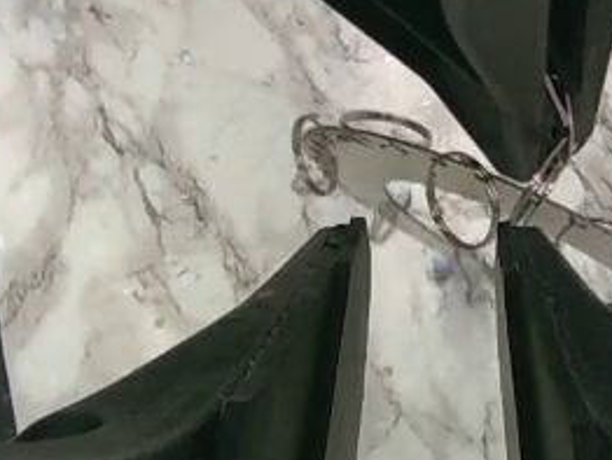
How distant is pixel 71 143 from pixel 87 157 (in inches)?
0.48

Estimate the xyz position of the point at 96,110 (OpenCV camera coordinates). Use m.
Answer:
(-0.103, -0.061, 0.479)

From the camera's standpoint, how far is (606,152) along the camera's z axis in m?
0.421

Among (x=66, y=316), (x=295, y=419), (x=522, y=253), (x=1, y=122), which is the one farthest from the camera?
(x=1, y=122)

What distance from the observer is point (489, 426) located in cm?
39.6

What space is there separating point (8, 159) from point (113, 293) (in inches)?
3.60

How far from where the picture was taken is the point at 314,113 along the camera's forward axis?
45.5 cm

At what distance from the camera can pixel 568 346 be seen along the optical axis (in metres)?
0.089

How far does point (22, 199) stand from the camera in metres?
0.471

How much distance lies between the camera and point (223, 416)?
7.7 cm

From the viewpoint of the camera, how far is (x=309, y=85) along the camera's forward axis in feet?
1.511

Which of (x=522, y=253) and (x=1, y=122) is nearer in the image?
(x=522, y=253)

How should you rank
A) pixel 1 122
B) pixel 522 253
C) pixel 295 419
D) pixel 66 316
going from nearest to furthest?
pixel 295 419, pixel 522 253, pixel 66 316, pixel 1 122

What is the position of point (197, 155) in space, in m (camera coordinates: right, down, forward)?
(-0.051, -0.037, 0.461)

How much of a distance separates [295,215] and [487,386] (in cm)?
11.9

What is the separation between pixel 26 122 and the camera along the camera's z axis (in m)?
0.484

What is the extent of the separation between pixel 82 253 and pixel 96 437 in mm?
394

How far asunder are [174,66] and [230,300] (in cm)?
12.7

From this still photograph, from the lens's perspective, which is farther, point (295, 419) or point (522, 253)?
point (522, 253)

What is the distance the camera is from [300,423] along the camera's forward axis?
0.311ft

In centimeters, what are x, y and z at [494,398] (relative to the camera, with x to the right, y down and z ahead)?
(8.2, 7.3, 39.9)

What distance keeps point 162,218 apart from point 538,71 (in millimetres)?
323

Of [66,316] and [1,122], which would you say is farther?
[1,122]
